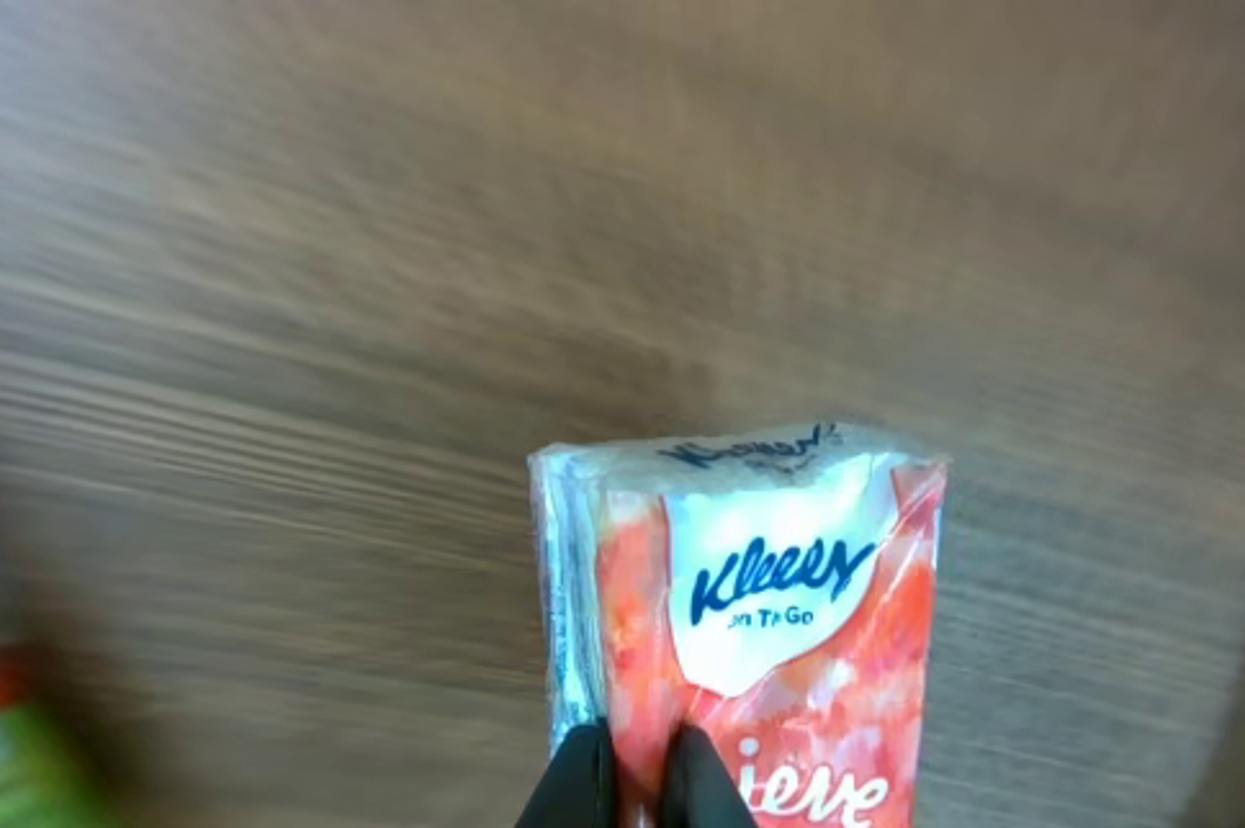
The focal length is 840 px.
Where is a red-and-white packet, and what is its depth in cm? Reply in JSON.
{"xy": [736, 549], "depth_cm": 8.9}
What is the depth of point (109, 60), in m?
0.12
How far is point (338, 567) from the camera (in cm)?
13.4
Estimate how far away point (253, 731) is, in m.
0.13
